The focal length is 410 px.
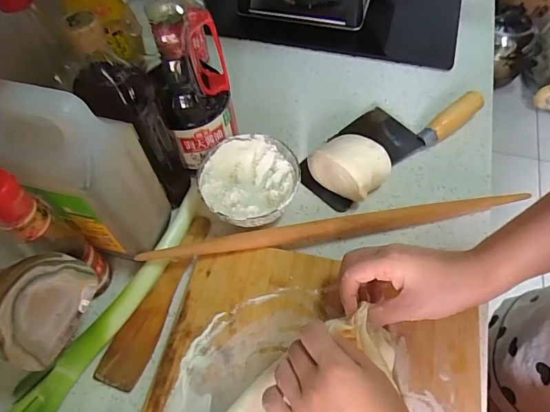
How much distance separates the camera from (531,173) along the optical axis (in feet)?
4.928

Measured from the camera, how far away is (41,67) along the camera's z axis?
1.452 ft

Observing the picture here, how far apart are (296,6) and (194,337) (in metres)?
0.605

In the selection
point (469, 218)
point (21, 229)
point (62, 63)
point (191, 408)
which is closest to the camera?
point (21, 229)

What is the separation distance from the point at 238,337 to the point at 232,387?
0.154ft

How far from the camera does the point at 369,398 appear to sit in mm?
287

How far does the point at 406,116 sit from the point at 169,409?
0.475 meters

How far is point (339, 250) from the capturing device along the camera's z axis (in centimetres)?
47.8

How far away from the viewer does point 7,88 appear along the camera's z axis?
1.074ft

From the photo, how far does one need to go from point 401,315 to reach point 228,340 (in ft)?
0.568

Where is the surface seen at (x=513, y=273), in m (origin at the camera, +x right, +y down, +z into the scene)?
(0.193, 0.054, 0.331)

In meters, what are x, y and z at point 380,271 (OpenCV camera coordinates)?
(0.094, 0.058, 0.363)

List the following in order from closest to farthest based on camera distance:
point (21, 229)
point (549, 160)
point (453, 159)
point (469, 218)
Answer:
1. point (21, 229)
2. point (469, 218)
3. point (453, 159)
4. point (549, 160)

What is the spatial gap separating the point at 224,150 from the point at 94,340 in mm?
257

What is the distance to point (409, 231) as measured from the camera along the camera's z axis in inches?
19.18

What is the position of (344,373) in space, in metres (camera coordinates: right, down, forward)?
(0.051, 0.121, 0.297)

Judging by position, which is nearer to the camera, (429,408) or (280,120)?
(429,408)

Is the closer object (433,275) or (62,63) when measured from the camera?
(433,275)

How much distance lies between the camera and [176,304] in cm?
45.8

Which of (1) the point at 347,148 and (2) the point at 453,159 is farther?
(2) the point at 453,159

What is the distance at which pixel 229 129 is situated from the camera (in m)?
0.513

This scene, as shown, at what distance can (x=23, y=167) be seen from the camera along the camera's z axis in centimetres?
36.0

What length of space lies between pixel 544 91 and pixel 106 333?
70.76 inches
